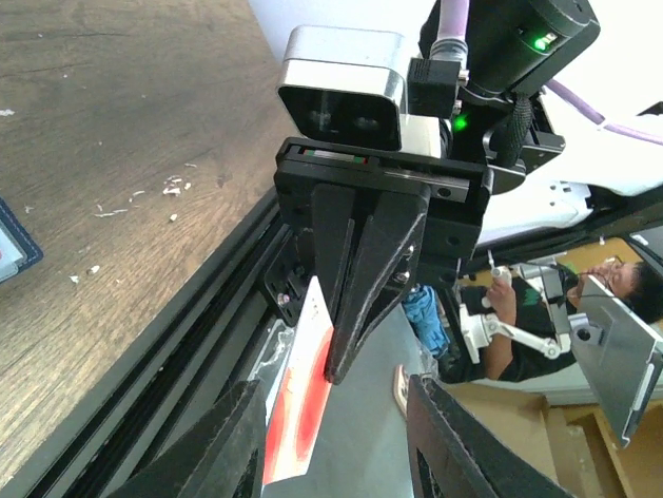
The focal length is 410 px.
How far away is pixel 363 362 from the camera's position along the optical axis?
0.615 m

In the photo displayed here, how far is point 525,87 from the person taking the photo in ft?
0.756

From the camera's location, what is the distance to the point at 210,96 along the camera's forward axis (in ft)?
1.478

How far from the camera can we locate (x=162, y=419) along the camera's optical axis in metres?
0.280

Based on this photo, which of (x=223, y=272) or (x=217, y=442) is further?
(x=223, y=272)

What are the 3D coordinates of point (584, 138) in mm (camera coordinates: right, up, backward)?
(194, 85, -314)

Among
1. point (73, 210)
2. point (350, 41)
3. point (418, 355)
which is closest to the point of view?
point (350, 41)

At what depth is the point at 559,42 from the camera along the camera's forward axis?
0.609ft

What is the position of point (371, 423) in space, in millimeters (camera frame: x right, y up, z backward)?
(57, -248, -582)

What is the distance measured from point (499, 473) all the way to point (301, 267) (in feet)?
1.465

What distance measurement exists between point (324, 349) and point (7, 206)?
204 millimetres

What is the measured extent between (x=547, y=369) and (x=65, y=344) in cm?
166.1

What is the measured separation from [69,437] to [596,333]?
0.975 m

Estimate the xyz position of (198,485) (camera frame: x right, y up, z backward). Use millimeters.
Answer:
(-18, -32, -55)

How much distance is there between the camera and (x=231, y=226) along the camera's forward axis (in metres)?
0.419

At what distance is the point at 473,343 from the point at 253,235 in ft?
3.824

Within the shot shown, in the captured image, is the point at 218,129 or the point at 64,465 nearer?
the point at 64,465

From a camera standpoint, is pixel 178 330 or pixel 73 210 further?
pixel 178 330

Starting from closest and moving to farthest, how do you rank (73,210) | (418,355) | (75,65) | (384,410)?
(73,210) → (75,65) → (384,410) → (418,355)

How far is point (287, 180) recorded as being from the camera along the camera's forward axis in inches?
7.59

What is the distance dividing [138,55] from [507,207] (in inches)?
15.04

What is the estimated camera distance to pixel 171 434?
0.281 m

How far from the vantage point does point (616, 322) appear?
805 mm
